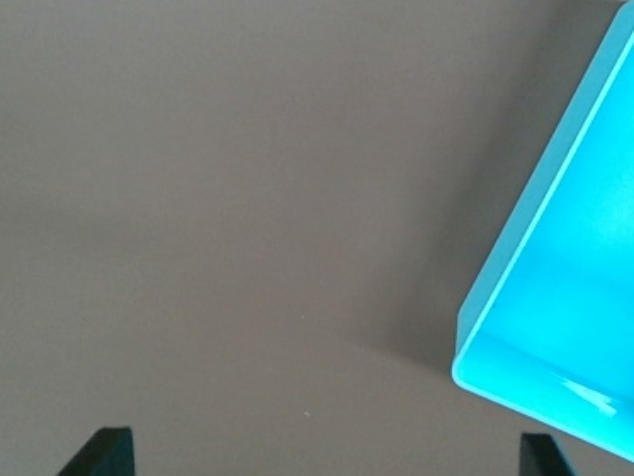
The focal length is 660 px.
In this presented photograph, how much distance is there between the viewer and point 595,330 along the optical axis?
56.3 centimetres

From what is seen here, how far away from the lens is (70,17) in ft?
1.803

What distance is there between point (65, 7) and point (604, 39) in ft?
1.431

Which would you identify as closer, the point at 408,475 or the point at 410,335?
the point at 410,335

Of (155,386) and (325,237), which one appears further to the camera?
(155,386)

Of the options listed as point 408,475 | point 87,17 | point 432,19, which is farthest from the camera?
point 408,475

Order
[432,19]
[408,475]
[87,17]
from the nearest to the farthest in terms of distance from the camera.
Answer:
1. [432,19]
2. [87,17]
3. [408,475]

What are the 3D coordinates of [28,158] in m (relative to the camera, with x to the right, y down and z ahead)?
(-0.248, -0.069, 0.588)

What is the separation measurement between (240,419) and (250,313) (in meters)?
0.107

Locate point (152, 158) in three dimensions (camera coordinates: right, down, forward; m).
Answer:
(-0.139, -0.068, 0.573)

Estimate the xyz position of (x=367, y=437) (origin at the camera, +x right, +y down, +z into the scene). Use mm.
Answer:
(49, 186, 620)

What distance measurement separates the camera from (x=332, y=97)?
538 mm

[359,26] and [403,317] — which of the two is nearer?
[359,26]

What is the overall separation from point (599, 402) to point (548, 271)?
0.124m

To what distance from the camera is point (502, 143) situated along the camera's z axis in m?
0.530

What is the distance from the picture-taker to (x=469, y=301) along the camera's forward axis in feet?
1.772

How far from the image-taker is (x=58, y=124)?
576 mm

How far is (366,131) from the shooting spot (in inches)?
21.35

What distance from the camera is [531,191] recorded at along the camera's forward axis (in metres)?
0.501

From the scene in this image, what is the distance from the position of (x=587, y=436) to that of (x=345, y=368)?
21.5 cm

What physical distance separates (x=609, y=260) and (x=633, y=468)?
0.673ft

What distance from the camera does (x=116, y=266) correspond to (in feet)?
1.985

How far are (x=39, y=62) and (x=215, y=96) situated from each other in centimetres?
15.0
